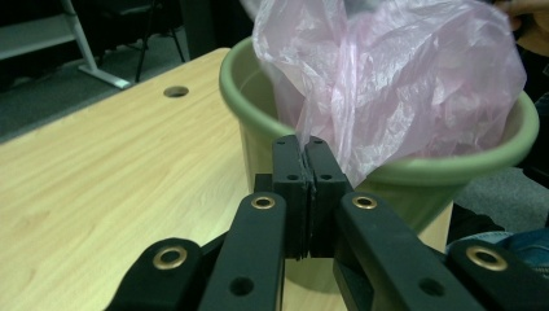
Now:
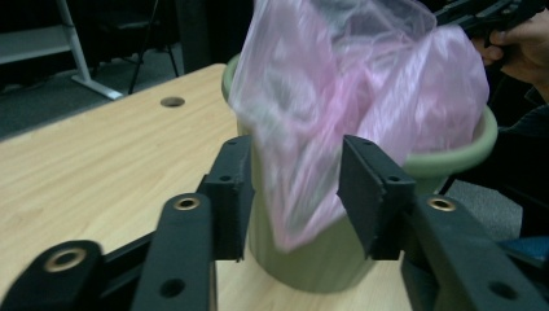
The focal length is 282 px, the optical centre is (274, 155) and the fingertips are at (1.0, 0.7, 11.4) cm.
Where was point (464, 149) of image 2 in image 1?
[499, 148]
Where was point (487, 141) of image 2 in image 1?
[527, 137]
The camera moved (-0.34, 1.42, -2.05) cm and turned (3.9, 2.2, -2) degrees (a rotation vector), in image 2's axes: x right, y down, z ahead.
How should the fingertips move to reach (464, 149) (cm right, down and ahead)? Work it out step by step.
Same point in image 1: (499, 148)
Lens distortion: small
Corrected for the turn = (499, 148) rotated by (-3.9, -2.2, 2) degrees = (482, 175)
Disparity in y = 175 - 149 = 26 px
Pixels from centre = 175 - 155 = 20 px
Depth = (focal length * move down - pixels from centre * move ahead) / disparity = (282 * 1.42 - 20 * (-2.05)) / 26 = (400.44 - (-41)) / 26 = 441.44 / 26 = 17.0 cm
Right of the camera = (x - centre x) * depth / focal length = (464 - 274) * 17.0 / 282 = 11.5 cm
Down from the camera = (y - centre y) * depth / focal length = (149 - 155) * 17.0 / 282 = -0.4 cm
Offset = (right, down, depth) - fingertips = (11.5, -0.4, 17.0) - (1.0, 0.7, 11.4) = (10.5, -1.1, 5.6) cm
Between the fingers? no
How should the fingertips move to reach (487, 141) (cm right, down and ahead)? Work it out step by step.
Same point in image 1: (527, 137)
Lens distortion: small
Corrected for the turn = (527, 137) rotated by (-3.9, -2.2, 2) degrees = (508, 165)
Disparity in y = 165 - 141 = 24 px
Pixels from centre = 165 - 155 = 10 px
Depth = (focal length * move down - pixels from centre * move ahead) / disparity = (282 * 1.42 - 10 * (-2.05)) / 24 = (400.44 - (-20.5)) / 24 = 420.94 / 24 = 17.5 cm
Right of the camera ~ 13.4 cm
Down from the camera ~ -0.9 cm
Offset = (right, down, depth) - fingertips = (13.4, -0.9, 17.5) - (1.0, 0.7, 11.4) = (12.4, -1.6, 6.1) cm
Between the fingers? no
